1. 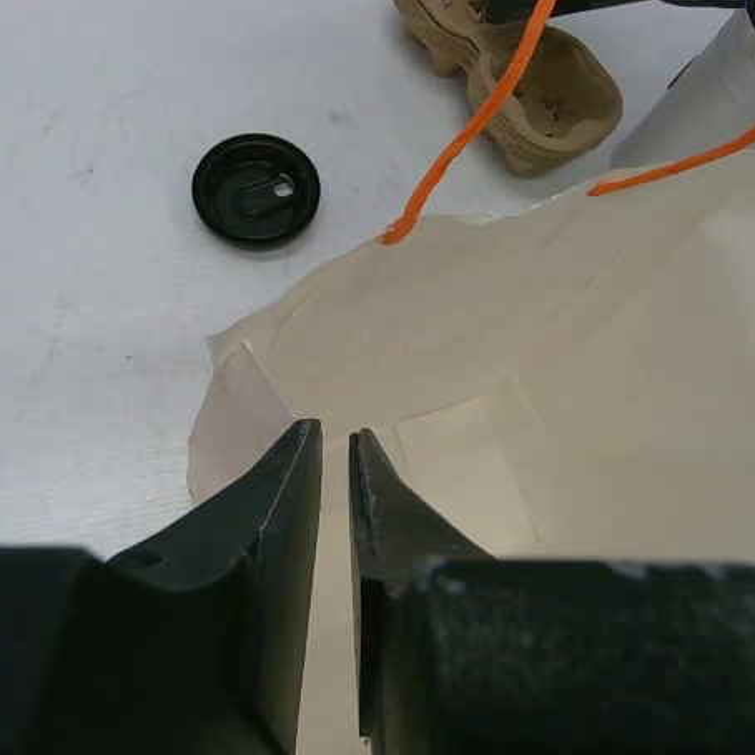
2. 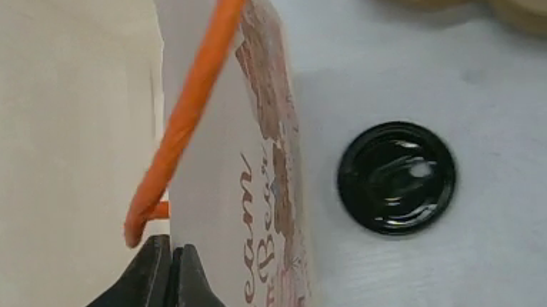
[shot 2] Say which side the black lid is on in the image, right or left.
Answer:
Right
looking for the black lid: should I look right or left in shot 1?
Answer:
Left
